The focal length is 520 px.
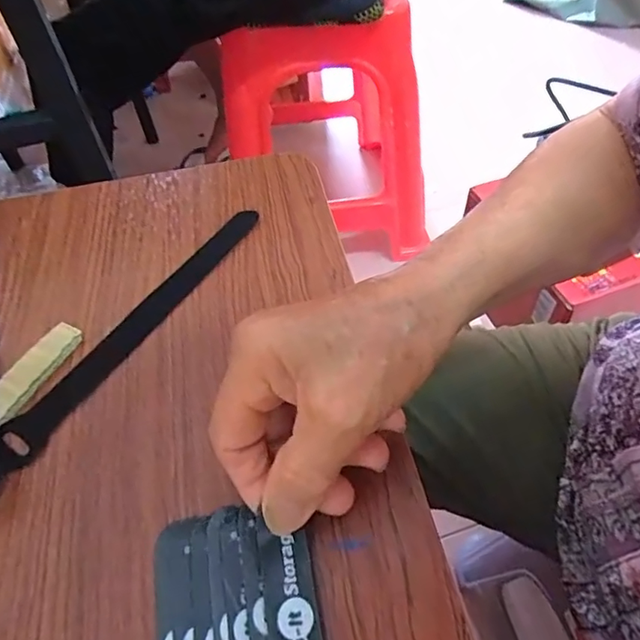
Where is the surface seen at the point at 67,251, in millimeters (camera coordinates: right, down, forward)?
(-168, -47, 340)

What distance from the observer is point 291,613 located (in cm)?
20.6

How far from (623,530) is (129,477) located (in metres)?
0.24

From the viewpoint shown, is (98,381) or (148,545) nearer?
(148,545)

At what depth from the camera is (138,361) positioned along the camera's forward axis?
11.22 inches

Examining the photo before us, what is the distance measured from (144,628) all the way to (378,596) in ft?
0.30

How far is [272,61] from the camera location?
71.5 centimetres

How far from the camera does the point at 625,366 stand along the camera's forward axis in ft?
1.10

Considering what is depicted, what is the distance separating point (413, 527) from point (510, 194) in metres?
0.16

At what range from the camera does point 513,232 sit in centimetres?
23.1

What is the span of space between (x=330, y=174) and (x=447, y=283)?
4.013ft

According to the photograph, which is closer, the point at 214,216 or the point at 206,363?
the point at 206,363

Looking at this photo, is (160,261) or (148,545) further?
(160,261)

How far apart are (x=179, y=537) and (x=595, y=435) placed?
23.8cm

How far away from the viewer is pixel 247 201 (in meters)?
0.36

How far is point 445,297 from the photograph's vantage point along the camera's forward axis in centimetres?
20.4

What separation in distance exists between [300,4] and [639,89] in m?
0.56

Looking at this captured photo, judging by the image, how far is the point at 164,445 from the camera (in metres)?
0.25

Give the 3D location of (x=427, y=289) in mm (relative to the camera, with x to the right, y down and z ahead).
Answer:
(42, -13, 202)

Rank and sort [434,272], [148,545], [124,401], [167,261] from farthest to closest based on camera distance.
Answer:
[167,261], [124,401], [148,545], [434,272]

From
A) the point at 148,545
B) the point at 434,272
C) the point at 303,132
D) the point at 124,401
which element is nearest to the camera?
the point at 434,272

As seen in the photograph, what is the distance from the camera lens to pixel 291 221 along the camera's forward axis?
345mm

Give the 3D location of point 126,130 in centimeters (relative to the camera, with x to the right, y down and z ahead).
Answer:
(-55.7, -54.7, 142.4)
